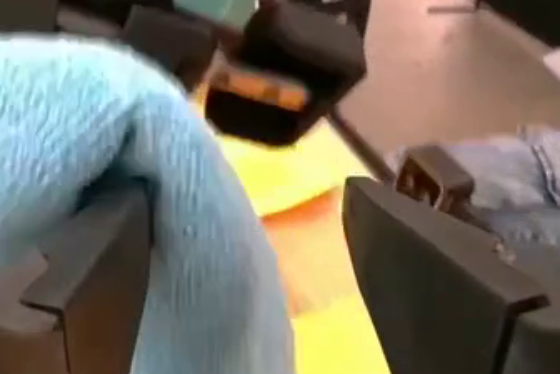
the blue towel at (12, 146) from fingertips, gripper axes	Left: 4.3 centimetres / up: 1.9 centimetres / back: 1.1 centimetres.
